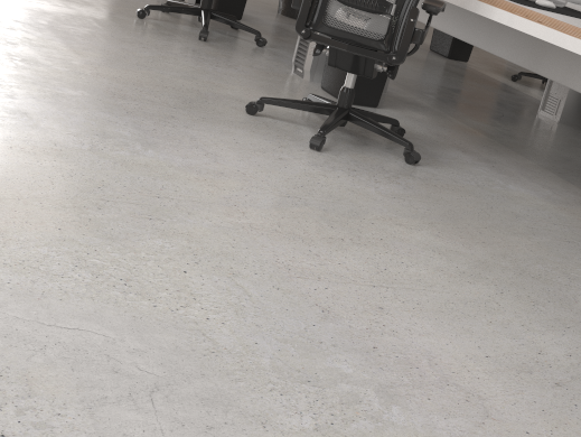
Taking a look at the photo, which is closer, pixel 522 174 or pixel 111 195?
pixel 111 195

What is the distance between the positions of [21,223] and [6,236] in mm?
107

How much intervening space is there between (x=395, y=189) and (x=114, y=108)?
44.8 inches

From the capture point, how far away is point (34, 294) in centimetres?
229

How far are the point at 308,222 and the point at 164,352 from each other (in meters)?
1.11

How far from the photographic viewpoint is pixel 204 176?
134 inches

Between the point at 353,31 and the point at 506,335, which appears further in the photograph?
the point at 353,31

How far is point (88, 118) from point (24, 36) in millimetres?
1231

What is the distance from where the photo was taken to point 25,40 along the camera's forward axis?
4.66 m

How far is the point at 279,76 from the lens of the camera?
5.35 m

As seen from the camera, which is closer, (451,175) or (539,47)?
(451,175)

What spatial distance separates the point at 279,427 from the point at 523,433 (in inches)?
22.8

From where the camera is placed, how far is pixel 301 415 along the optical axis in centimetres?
205

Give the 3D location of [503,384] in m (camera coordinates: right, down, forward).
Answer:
(0.52, 0.41, 2.39)

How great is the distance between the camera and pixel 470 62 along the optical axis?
7931 millimetres

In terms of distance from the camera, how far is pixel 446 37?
7.78 meters

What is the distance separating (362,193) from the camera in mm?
3651

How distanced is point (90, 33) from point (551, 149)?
8.26ft

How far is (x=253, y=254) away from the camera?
2820 mm

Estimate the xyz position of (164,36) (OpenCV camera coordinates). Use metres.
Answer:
(-0.70, -1.02, 5.62)

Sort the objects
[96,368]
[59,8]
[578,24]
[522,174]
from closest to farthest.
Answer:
[96,368], [578,24], [522,174], [59,8]

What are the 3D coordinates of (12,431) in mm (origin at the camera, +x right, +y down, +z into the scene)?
(-474, 367, 1782)

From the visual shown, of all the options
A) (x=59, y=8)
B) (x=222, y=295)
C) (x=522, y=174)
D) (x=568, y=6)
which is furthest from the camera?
(x=59, y=8)
